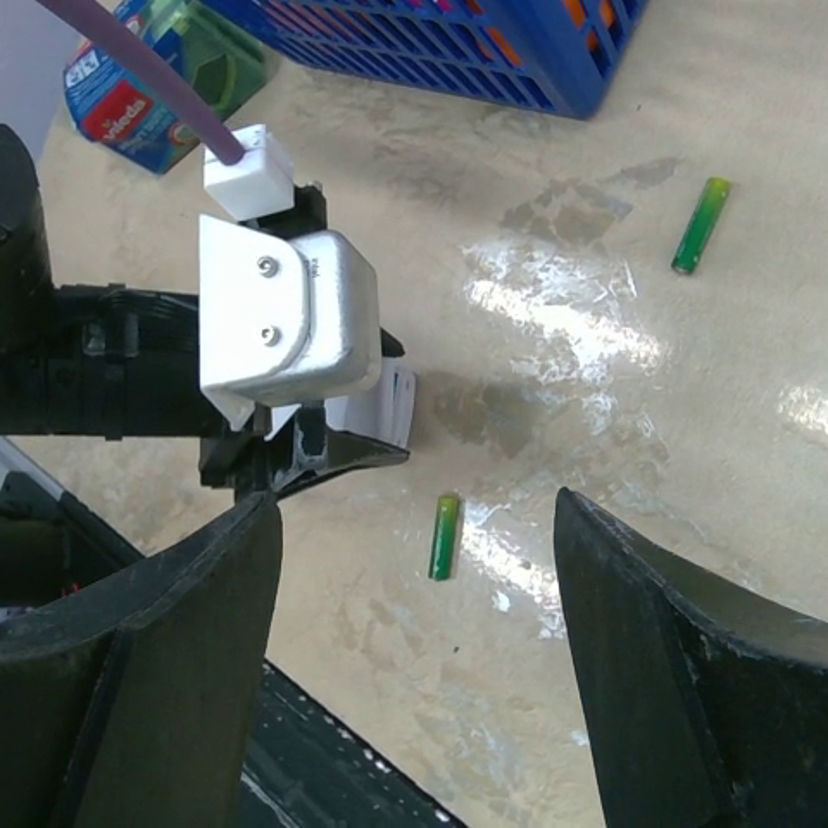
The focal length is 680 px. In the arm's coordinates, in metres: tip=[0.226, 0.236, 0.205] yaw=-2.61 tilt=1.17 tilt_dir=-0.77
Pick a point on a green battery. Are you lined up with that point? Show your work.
Green battery: at (715, 194)
Where the gripper would land if it went straight down: (637, 540)
Offset right in the image ≈ 0.048 m
Offset up in the image ≈ 0.151 m
Image right, in the arm's axes = (cos(yaw), sin(yaw)) = (cos(-2.61), sin(-2.61)) = (-0.862, -0.507)
Image up, in the arm's axes = (-sin(yaw), cos(yaw)) = (0.507, -0.862)
Move = offset right × image right + offset up × image up = 0.048 × (-0.862, -0.507) + 0.151 × (0.507, -0.862) = (0.035, -0.154) m
New position = tip + move = (0.226, 0.236) + (0.035, -0.154) = (0.261, 0.082) m
Distance to move = √(0.035² + (-0.154)²) = 0.158 m
Lined up (within 0.02 m)? 0.158 ≥ 0.02, so no
